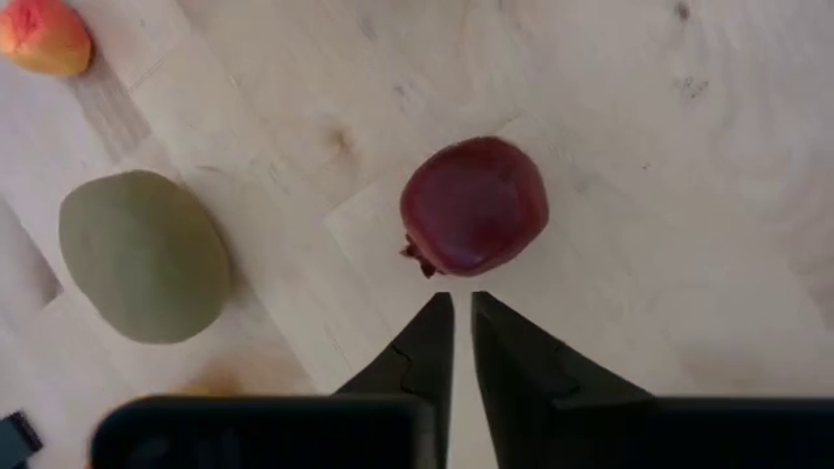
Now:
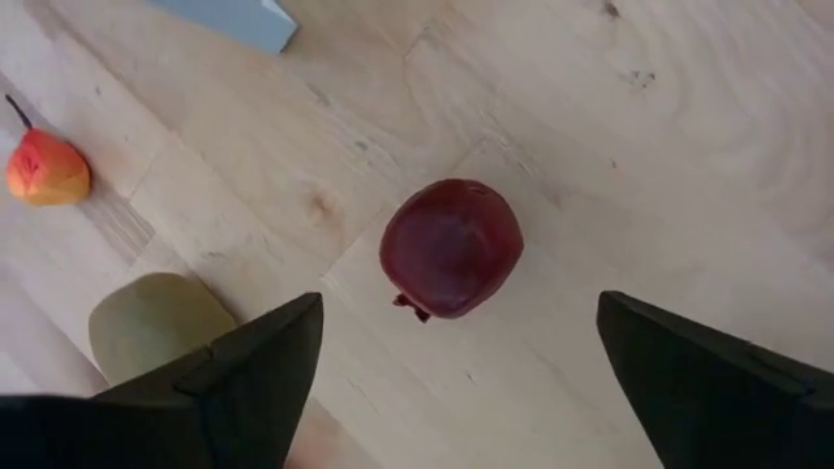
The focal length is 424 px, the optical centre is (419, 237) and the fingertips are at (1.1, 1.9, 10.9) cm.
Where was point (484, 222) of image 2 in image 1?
[519, 185]
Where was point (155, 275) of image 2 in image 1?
[145, 173]
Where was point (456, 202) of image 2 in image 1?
[497, 159]
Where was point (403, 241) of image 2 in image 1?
[431, 188]
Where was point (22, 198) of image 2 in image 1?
[10, 56]
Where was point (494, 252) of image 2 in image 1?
[521, 217]
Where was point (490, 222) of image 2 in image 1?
[525, 186]
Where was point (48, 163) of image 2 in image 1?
[49, 25]
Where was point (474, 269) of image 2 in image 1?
[497, 231]
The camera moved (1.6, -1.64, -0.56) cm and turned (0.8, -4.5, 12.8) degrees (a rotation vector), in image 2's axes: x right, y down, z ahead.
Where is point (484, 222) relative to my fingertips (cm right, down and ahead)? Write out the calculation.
Match in image 1: (519, 185)
Lens distortion: small
Without the rotation = (519, 185) rotated by (-0.8, 4.5, -12.8) degrees = (541, 165)
Shift in x = 541 - 484 = 57 px
Pixels from centre = 541 - 419 = 122 px
Depth = (focal length · move right - pixels from centre · move ahead) / shift = (424 · 1.6 - 122 · (-0.56)) / 57 = (678.4 - (-68.32)) / 57 = 746.72 / 57 = 13.1 cm
Right of the camera = (x - centre x) · depth / focal length = (484 - 419) · 13.1 / 424 = 2.0 cm
Down from the camera = (y - centre y) · depth / focal length = (222 - 237) · 13.1 / 424 = -0.5 cm
From the fingertips = (right, down, depth) - fingertips = (2.0, -0.5, 13.1) - (1.1, 1.9, 10.9) = (0.9, -2.4, 2.2) cm
Is that point where the fingertips would close? no
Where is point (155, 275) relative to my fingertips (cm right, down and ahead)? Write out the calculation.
Match in image 1: (145, 173)
Lens distortion: small
Without the rotation = (145, 173) rotated by (-0.8, 4.5, -12.8) degrees = (184, 238)
Shift in y = 238 - 275 = -37 px
Pixels from centre = 238 - 237 = 1 px
Depth = (focal length · move down - pixels from centre · move ahead) / shift = (424 · (-1.64) - 1 · (-0.56)) / (-37) = (-695.36 - (-0.56)) / (-37) = -694.8 / (-37) = 18.8 cm
Right of the camera = (x - centre x) · depth / focal length = (155 - 419) · 18.8 / 424 = -11.7 cm
Down from the camera = (y - centre y) · depth / focal length = (275 - 237) · 18.8 / 424 = 1.7 cm
From the fingertips = (right, down, depth) - fingertips = (-11.7, 1.7, 18.8) - (1.1, 1.9, 10.9) = (-12.8, -0.2, 7.9) cm
Is that point where the fingertips would close? no
